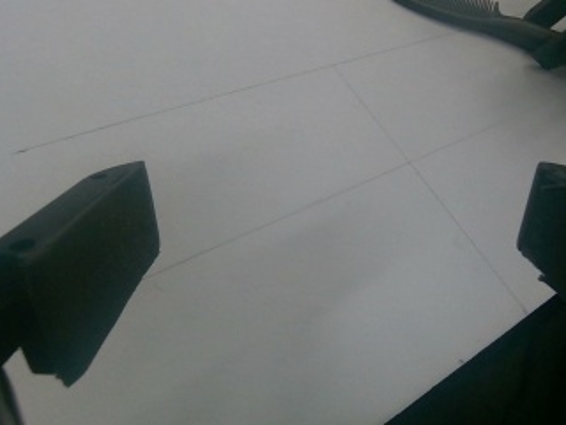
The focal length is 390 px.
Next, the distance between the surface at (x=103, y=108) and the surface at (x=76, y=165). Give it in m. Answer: Close to 0.041 m.
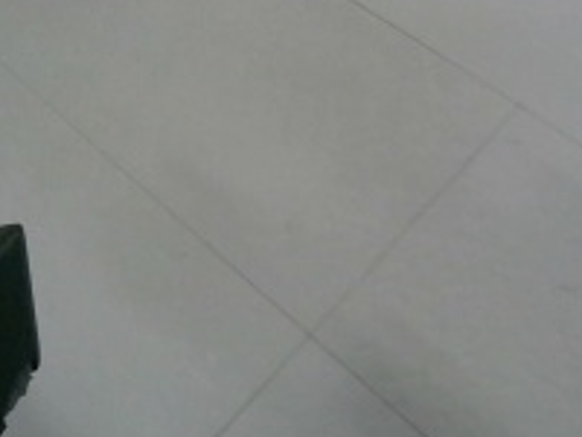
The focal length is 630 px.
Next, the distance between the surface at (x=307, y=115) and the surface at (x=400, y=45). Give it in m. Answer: Close to 0.039 m.
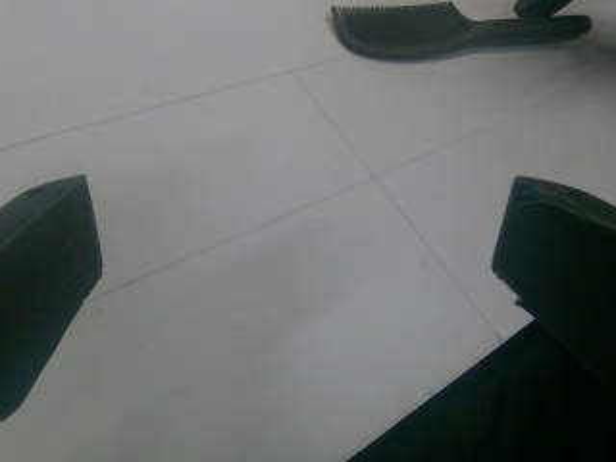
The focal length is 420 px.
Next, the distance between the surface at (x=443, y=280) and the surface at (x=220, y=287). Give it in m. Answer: Close to 0.116 m.
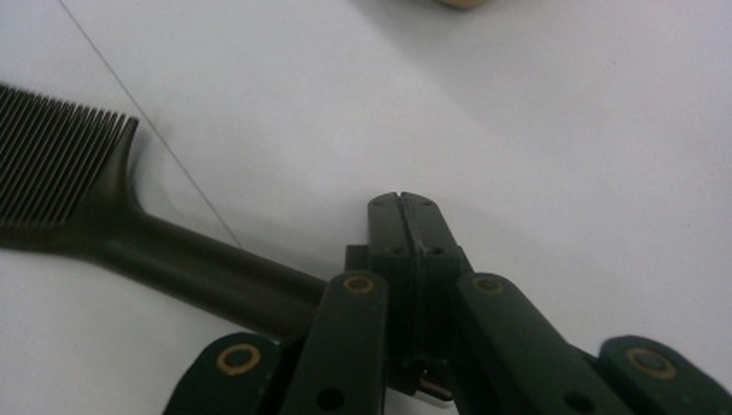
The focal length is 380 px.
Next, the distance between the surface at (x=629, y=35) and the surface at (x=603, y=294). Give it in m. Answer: Close to 0.083 m.
